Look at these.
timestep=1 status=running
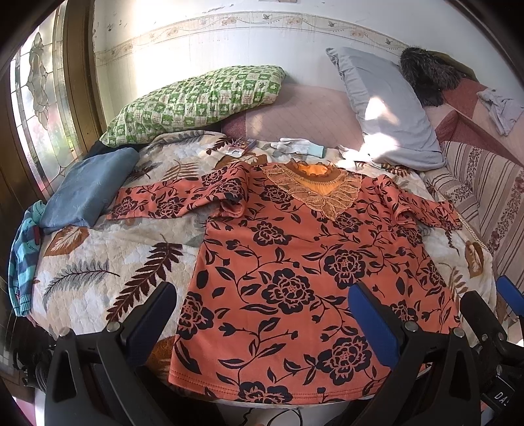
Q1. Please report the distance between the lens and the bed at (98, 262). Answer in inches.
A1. 11.5 inches.

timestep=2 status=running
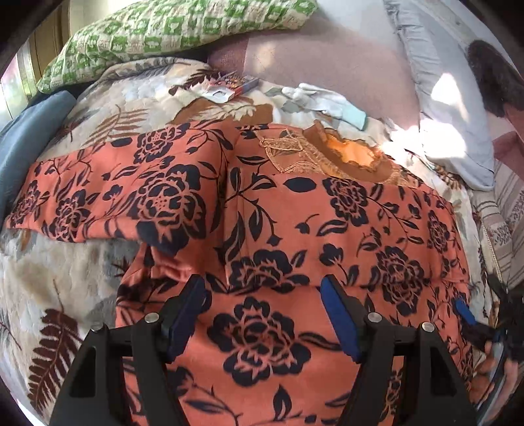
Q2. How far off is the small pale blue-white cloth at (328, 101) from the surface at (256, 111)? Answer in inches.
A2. 6.2 inches.

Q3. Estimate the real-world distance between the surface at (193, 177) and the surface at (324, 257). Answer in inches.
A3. 5.3 inches.

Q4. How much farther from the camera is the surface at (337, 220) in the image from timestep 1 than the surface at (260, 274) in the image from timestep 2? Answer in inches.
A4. 9.9 inches.

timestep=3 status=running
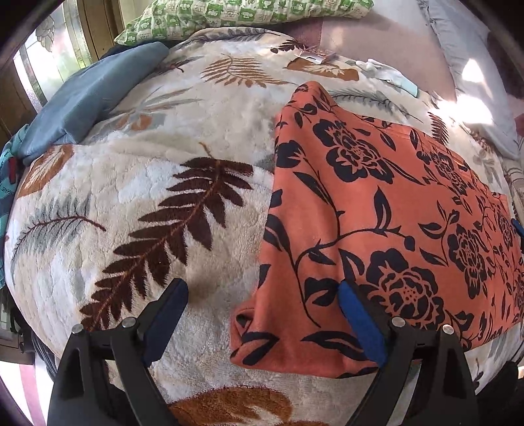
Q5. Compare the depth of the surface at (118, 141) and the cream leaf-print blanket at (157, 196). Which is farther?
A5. The surface at (118, 141).

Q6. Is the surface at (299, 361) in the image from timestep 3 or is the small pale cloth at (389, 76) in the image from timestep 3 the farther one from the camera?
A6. The small pale cloth at (389, 76) in the image from timestep 3.

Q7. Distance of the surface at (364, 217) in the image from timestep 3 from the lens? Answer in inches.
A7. 4.9 inches.

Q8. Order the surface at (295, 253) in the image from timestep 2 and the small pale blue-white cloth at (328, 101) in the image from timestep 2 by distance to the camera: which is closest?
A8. The surface at (295, 253) in the image from timestep 2.

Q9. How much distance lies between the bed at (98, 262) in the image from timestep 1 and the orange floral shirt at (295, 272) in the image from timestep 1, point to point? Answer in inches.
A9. 14.6 inches.

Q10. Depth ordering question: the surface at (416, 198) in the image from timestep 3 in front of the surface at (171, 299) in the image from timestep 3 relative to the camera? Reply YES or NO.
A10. NO.

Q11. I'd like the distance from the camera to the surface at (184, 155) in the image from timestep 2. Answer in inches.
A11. 6.4 inches.

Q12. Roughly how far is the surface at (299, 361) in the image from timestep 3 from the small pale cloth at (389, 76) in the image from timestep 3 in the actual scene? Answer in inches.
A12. 22.8 inches.

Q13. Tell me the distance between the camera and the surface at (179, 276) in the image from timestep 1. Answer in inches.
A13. 11.7 inches.

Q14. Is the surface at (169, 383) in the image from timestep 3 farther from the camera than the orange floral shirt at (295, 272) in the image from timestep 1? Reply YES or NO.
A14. NO.

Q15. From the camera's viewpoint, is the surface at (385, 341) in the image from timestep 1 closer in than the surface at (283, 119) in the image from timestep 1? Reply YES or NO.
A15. YES.

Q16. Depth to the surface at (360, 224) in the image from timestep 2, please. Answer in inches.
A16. 8.0 inches.

